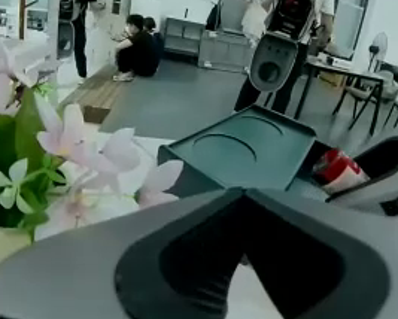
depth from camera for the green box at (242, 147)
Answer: 32 cm
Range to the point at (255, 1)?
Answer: 327 cm
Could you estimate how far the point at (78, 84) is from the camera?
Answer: 257 cm
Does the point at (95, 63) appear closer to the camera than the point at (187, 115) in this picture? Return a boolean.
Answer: False
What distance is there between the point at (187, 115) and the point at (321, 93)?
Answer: 256 cm
